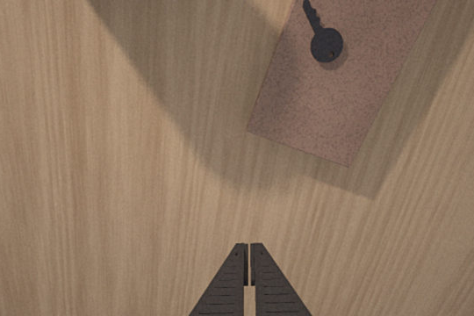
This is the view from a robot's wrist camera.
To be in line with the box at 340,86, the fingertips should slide 6.8 cm right.
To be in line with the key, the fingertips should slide 5.2 cm right.
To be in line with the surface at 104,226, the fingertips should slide 14.1 cm left.
